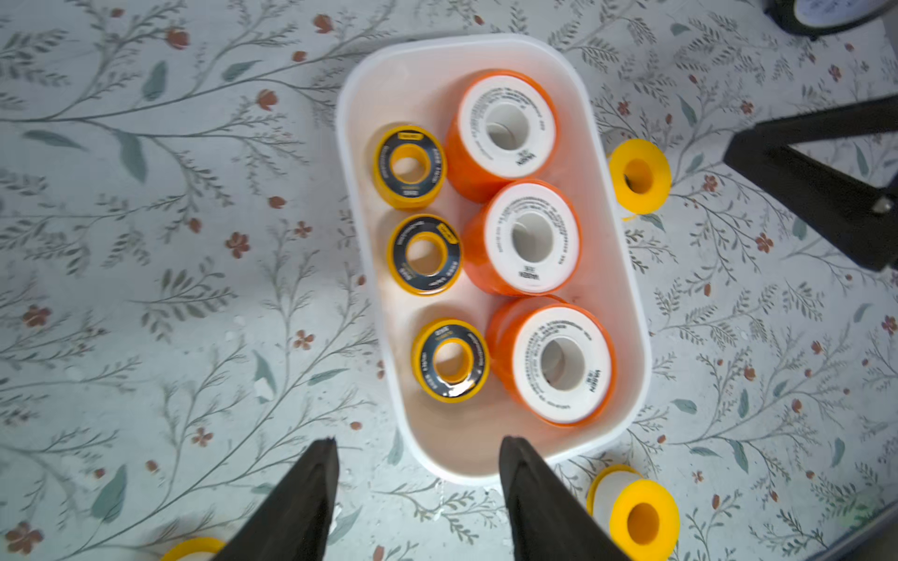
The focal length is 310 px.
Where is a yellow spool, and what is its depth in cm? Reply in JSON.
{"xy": [637, 162], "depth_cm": 25.8}
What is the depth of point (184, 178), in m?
0.22
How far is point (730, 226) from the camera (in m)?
0.29
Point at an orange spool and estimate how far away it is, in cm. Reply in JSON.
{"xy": [503, 129], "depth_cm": 22.3}
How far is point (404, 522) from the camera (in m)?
0.23
